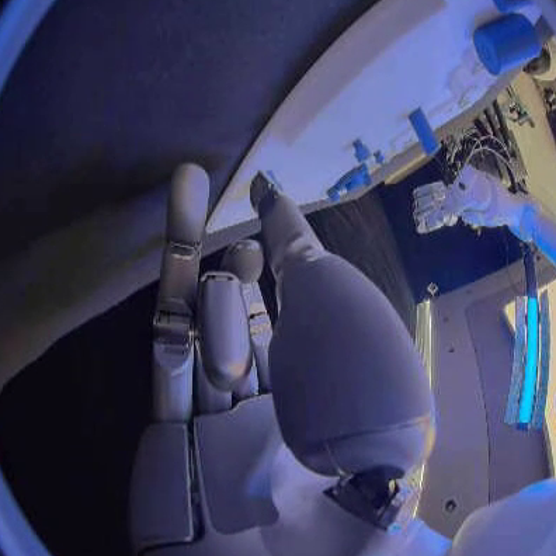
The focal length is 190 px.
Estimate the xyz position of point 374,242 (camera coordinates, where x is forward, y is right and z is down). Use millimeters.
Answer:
(1777, 982, -298)

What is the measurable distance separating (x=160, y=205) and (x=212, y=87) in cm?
7.1

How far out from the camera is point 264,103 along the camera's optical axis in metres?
0.082

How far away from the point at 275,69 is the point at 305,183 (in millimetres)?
152

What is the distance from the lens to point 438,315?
2.136m

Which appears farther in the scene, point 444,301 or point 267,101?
point 444,301

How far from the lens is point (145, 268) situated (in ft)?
0.551

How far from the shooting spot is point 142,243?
12.7cm

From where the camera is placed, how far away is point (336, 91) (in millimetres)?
71

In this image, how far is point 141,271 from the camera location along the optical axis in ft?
0.544

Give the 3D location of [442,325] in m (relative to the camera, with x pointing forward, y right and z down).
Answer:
(1.934, 2.225, 0.507)

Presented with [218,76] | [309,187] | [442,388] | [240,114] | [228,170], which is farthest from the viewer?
[442,388]

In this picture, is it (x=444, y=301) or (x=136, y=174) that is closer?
(x=136, y=174)

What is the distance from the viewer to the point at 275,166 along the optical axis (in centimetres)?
13.8

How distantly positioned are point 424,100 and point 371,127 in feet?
0.193

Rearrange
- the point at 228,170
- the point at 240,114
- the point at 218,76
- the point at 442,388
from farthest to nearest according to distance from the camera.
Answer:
the point at 442,388 > the point at 228,170 > the point at 240,114 > the point at 218,76

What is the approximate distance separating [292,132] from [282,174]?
68 millimetres

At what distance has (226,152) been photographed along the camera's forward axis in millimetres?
102

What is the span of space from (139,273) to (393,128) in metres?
0.282

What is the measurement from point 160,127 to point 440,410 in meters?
2.181

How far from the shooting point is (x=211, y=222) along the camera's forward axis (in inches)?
6.52

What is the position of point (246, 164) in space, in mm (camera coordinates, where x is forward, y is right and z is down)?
(117, -21, -60)

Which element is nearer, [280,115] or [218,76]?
[218,76]
